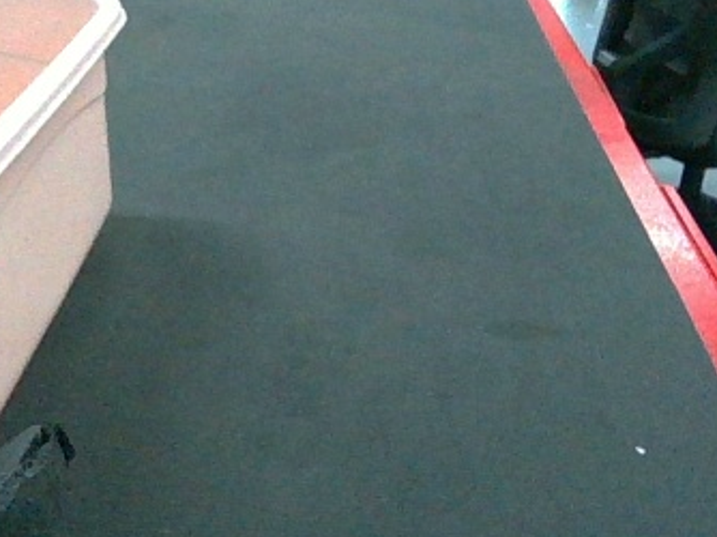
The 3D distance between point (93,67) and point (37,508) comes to four hundred twenty millimetres.
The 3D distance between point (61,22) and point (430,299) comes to two hundred eighty-four millimetres.
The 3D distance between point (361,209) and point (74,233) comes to two hundred seven millimetres.
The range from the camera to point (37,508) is ninety-five millimetres.
